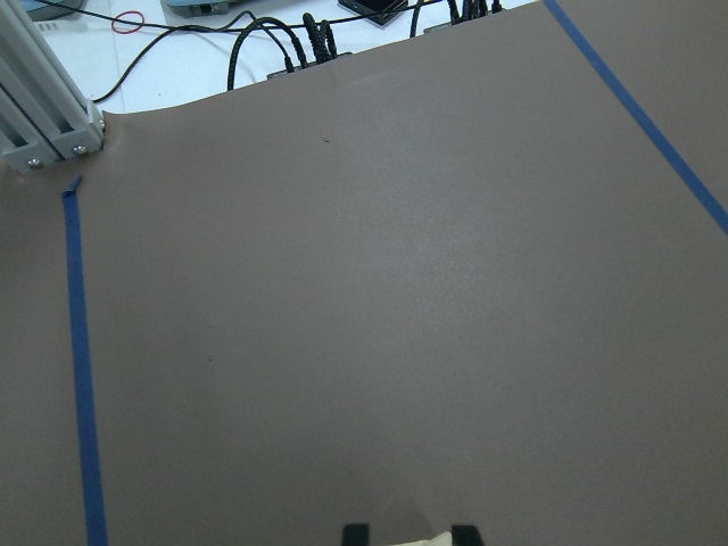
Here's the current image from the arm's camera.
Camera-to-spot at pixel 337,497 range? around 0.267 m
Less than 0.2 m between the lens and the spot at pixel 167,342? no
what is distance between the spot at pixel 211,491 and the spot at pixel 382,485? around 0.089 m
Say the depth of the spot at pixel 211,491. around 0.273 m
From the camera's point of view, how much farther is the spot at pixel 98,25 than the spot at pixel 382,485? around 0.368 m
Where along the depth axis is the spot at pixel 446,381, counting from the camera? around 0.291 m
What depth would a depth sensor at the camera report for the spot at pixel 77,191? around 0.375 m
